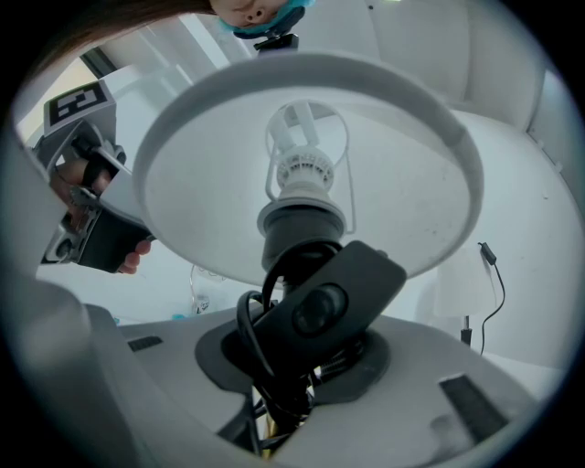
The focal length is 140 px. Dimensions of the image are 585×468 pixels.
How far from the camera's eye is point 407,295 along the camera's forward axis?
36.1 cm

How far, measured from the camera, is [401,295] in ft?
1.214

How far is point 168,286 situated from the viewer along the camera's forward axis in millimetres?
454

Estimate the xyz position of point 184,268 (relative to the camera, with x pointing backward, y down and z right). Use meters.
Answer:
(-0.535, 0.168, -0.509)

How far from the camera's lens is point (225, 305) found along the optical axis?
63.6 centimetres

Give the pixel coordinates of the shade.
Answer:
(411, 174)

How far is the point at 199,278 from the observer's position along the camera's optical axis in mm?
598

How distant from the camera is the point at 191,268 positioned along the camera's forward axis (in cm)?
56.8

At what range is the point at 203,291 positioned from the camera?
23.72 inches

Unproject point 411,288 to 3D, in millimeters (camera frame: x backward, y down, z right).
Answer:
(-364, 190, 400)

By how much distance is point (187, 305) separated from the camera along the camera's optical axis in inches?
20.38

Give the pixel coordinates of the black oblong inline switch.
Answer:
(325, 306)
